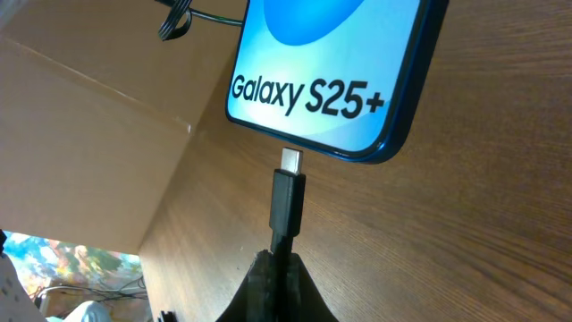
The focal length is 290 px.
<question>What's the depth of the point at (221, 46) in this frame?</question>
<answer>The point at (221, 46) sits about 0.777 m away.</answer>
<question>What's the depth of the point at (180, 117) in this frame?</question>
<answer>The point at (180, 117) sits about 0.789 m away.</answer>
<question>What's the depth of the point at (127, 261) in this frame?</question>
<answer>The point at (127, 261) sits about 2.366 m away.</answer>
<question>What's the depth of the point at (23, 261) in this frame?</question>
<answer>The point at (23, 261) sits about 2.042 m away.</answer>
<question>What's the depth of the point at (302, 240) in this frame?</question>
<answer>The point at (302, 240) sits about 0.357 m away.</answer>
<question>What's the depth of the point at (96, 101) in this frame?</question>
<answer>The point at (96, 101) sits about 0.687 m away.</answer>
